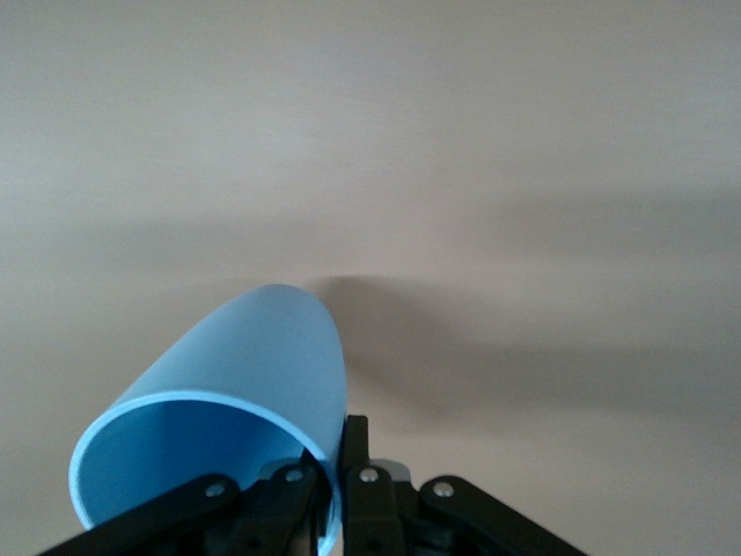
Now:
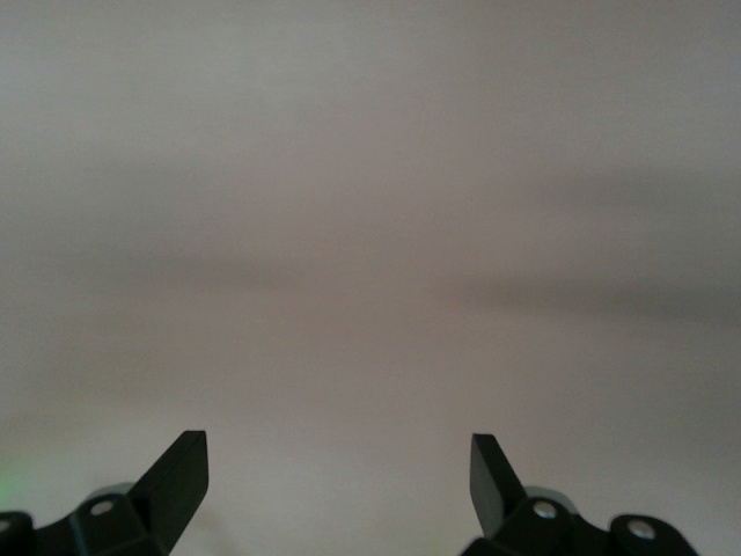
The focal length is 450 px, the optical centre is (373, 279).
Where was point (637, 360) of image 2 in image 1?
out of view
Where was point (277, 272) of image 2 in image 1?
hidden
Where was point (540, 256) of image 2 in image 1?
[575, 468]
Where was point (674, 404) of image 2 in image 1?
out of view
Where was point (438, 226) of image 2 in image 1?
[393, 418]
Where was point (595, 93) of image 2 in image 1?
[648, 192]
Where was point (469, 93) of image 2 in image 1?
[421, 203]
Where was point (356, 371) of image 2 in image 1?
out of view
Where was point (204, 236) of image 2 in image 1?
[47, 428]
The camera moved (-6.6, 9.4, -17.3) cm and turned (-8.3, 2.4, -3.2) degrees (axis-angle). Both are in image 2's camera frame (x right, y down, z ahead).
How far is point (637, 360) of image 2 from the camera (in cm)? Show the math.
Match in image 1: out of view, so can't triangulate
Estimated depth ≈ 44.9 cm
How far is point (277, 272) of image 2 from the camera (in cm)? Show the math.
Match in image 1: hidden, so can't triangulate
Estimated depth ≈ 49.2 cm
